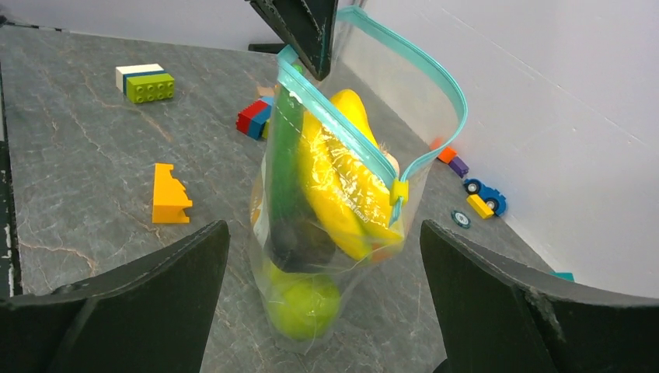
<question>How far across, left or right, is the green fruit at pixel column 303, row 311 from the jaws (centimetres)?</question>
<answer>left: 1.9 cm</answer>
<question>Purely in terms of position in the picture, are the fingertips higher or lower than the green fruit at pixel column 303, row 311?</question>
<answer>higher</answer>
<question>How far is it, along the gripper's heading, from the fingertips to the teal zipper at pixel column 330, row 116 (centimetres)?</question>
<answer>7.6 cm</answer>
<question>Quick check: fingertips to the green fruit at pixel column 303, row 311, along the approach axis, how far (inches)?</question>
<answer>0.7 in</answer>
